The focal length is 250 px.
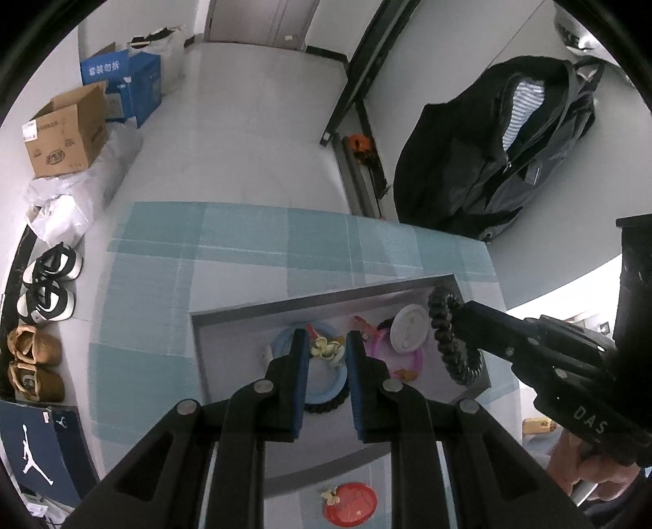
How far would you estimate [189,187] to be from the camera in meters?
0.66

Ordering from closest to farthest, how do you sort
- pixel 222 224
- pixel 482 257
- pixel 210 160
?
pixel 222 224 < pixel 482 257 < pixel 210 160

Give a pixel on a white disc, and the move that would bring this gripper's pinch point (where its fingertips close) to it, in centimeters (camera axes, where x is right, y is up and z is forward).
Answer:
(409, 326), offset (6.8, -0.5, 6.3)

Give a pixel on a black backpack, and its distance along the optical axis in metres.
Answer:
[501, 154], 0.244 metres

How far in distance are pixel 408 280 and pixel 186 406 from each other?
0.463 feet

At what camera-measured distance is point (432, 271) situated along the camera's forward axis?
0.25m

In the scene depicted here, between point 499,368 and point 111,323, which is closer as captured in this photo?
point 111,323

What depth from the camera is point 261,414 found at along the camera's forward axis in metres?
0.07

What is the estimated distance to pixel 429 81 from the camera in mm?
619

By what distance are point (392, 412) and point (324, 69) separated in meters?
2.02

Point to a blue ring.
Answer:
(326, 387)

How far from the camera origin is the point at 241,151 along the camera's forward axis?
779 mm

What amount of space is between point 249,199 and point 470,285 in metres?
0.65

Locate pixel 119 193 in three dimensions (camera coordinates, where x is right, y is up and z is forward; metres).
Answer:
(-0.655, 0.269, 0.561)

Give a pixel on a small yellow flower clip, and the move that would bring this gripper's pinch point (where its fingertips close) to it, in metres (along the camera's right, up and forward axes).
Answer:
[324,348], offset (-0.001, -0.013, 0.034)

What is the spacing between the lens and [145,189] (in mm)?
601

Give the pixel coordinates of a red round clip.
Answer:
[352,503]

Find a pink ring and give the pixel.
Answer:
[409,362]

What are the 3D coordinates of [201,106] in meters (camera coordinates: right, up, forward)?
(-0.551, 0.759, 0.820)

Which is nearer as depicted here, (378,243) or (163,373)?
(163,373)

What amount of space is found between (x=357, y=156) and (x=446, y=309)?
95.8 centimetres

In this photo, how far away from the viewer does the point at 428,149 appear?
1.261 ft

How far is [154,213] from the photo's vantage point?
0.575 feet
